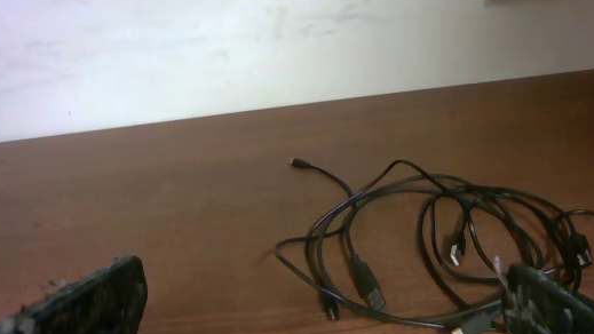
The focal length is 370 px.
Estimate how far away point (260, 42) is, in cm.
57.3
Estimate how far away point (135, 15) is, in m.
0.536
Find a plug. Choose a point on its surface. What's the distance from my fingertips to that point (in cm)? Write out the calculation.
Where the fingertips would meet: pixel (326, 278), depth ≈ 9.5 cm
Plug: pixel (367, 285), depth ≈ 28.6 cm
Ahead = object depth − fingertip depth = 28.6 − 9.5 = 19.1 cm
Right of the fingertips ≈ 3.1 cm
Down from the fingertips ≈ 7.6 cm
Straight-line distance = √(ahead² + right² + down²) = √(19.1² + 3.1² + 7.6²) = 20.8 cm
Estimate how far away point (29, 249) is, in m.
0.366
